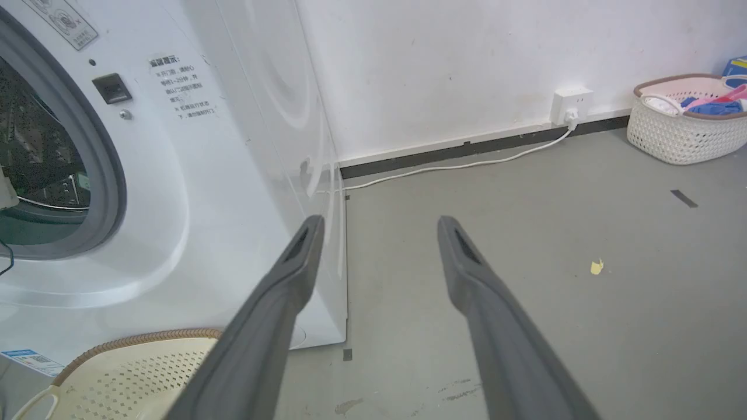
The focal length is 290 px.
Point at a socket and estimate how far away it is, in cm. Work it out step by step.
Position in the image: (572, 97)
Edge pixels: (552, 106), (590, 106)
Apparent span = 590 - 552 = 38 px
Real span: about 10.7 cm
Depth = focal length * real span / apparent span = 290 * 10.7 / 38 = 81.7 cm
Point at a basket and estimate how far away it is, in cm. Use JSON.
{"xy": [686, 137], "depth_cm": 65.5}
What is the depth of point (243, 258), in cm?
33.5
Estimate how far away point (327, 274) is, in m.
0.445
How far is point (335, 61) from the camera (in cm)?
69.5
